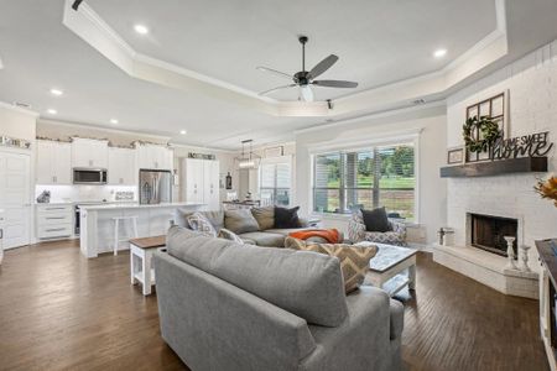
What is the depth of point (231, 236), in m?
2.510
